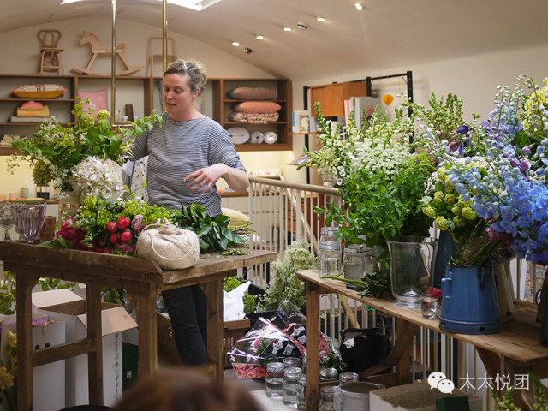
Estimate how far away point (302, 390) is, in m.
2.90
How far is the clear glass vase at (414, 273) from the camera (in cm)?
213.7
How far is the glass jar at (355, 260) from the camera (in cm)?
245.1
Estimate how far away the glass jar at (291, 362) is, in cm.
311.9
